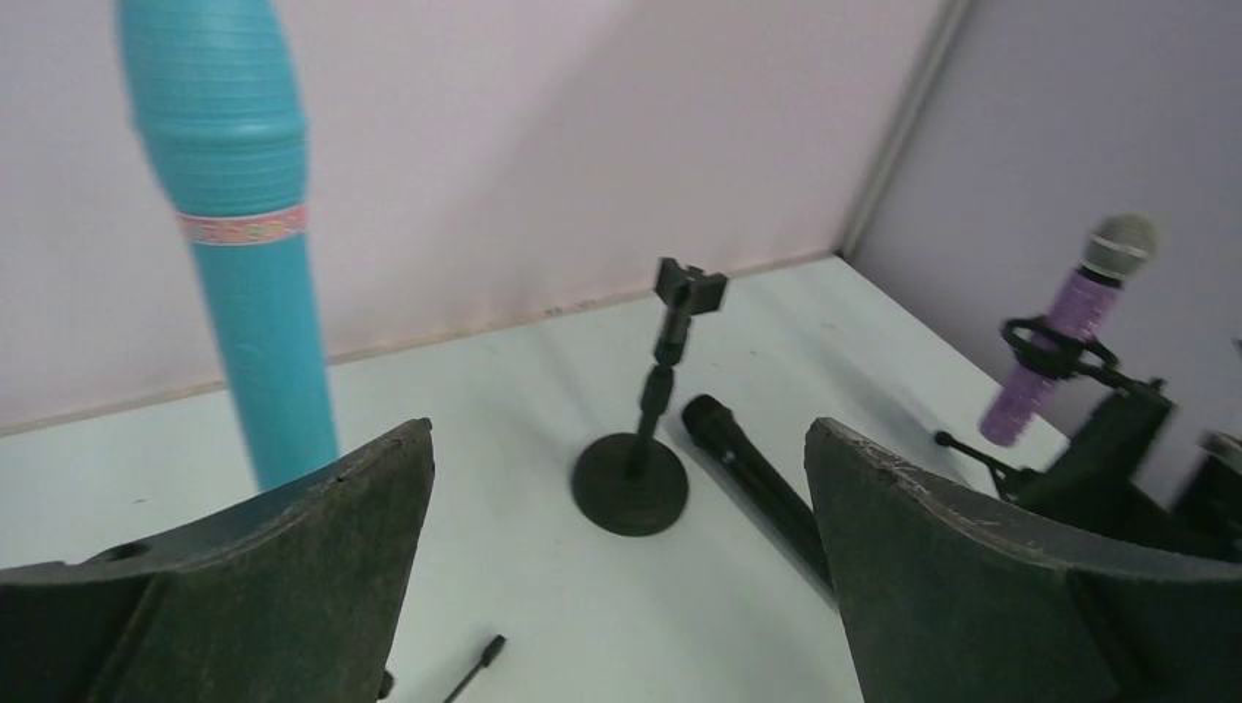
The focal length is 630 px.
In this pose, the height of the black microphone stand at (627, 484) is 239 mm.
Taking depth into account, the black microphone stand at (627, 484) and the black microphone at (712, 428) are 102 mm apart.
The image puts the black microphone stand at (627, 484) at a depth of 573 mm.
